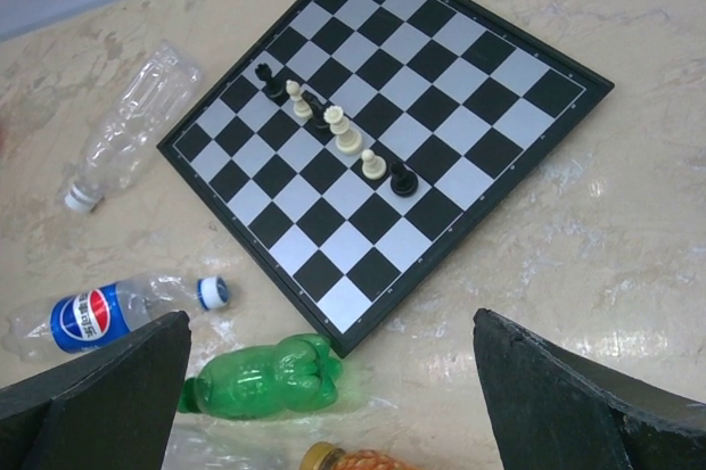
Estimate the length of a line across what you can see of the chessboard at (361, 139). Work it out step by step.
Actual size ≈ 31.2 cm
Edge pixels: (250, 252), (488, 12)
Size in the image = sqrt((488 - 250)^2 + (252 - 12)^2) = 338 px
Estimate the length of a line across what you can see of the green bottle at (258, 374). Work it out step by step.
Actual size ≈ 5.7 cm
Edge pixels: (254, 346), (264, 417)
Size in the image = sqrt((264 - 254)^2 + (417 - 346)^2) = 72 px
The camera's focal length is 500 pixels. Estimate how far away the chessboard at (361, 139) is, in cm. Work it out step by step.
Depth = focal length * actual size / size in the image = 500 * 31.2 / 338 = 46.2 cm
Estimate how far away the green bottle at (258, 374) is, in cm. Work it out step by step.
Depth = focal length * actual size / size in the image = 500 * 5.7 / 72 = 39.6 cm
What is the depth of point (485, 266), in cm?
41.1
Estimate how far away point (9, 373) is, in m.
0.55
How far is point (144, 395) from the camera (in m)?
0.11
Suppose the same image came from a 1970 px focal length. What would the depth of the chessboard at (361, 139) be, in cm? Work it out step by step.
Depth = focal length * actual size / size in the image = 1970 * 31.2 / 338 = 181.8 cm
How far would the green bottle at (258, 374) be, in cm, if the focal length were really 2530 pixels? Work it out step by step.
Depth = focal length * actual size / size in the image = 2530 * 5.7 / 72 = 200.3 cm
